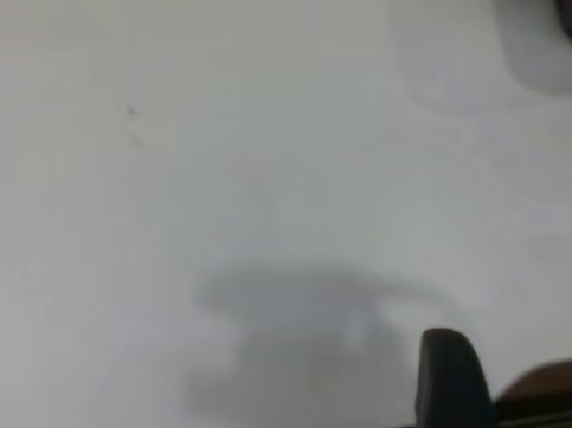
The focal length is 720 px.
What's the 3D distance the spot at (59, 151) to the spot at (249, 37), in millimeters? Leave out the unit. Answer: 144
Range to the spot at (84, 192), in millimeters? Leave out the unit. Answer: 475
How far off is the spot at (38, 389) from whoever took this picture, in millimeters? Leave out the unit. Answer: 465
Say the depth of the spot at (238, 207). (Unit: millimeters) Leave out the unit. Answer: 468
how far the spot at (254, 31) from the spot at (84, 192)
(Unit: millimeters) Leave out the unit. Answer: 152
Work out how far the spot at (405, 235) is from the camera's viewpoint. (Unit: millimeters) Leave out the unit. Answer: 459
Looking at this photo, what's the depth of the spot at (59, 151), in millimeters? Leave out the unit. Answer: 479
Between the spot at (405, 235) and the spot at (38, 389), how far is it, in millimeters? Leave out the unit. Answer: 251
